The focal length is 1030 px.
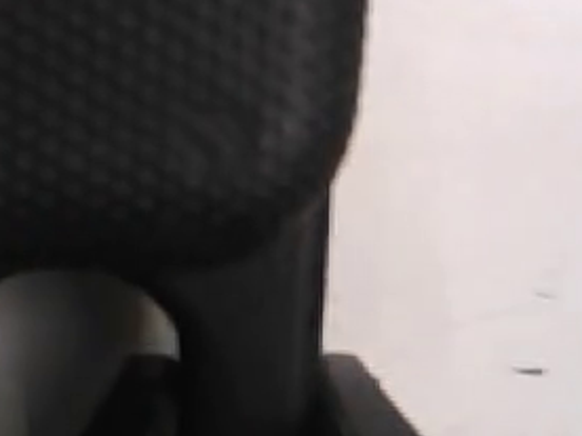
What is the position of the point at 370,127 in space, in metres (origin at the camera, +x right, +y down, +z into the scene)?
(0.011, -0.012, 0.141)

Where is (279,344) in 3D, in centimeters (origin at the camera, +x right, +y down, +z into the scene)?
(-0.1, 1.2, 10.0)

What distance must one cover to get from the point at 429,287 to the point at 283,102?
0.071m

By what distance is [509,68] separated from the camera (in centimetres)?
14.3

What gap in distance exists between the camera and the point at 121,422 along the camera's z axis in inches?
3.84

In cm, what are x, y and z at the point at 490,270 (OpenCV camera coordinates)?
(2.8, 0.7, 14.7)

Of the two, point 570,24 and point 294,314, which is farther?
point 570,24

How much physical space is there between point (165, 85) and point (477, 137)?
0.074 meters

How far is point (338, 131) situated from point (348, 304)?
2.48 inches

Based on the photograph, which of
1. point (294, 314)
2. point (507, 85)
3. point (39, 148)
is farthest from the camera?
point (507, 85)

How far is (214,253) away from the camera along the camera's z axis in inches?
3.33

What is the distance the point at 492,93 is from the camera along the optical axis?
14.3cm

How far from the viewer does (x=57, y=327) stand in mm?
137

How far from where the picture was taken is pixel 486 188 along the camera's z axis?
0.145 m

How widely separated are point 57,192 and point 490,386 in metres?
0.089

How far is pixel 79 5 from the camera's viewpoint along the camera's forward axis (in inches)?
2.98

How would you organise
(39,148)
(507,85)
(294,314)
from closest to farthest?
(39,148) → (294,314) → (507,85)

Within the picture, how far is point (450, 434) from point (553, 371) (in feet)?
0.057

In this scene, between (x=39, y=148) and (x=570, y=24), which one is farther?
(x=570, y=24)

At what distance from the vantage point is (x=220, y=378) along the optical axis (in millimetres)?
99

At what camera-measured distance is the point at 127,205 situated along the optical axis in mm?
79

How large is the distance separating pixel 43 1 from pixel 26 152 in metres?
0.011
